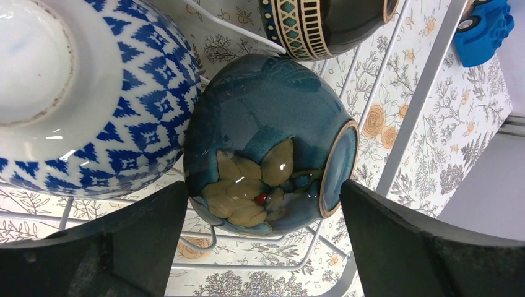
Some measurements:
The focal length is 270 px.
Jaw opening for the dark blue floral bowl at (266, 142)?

9.6 centimetres.

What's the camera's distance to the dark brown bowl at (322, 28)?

14.7 centimetres.

